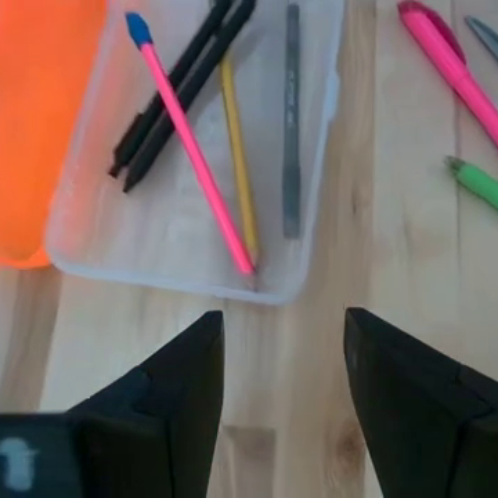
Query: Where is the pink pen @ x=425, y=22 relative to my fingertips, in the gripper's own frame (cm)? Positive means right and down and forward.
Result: (9.2, -9.3, 19.1)
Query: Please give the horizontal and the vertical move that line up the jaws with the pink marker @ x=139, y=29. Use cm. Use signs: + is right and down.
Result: (-7.5, -9.0)
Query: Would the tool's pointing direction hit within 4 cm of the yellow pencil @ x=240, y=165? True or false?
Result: true
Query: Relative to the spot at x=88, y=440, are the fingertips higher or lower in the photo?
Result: higher
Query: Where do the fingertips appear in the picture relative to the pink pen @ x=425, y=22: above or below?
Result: below
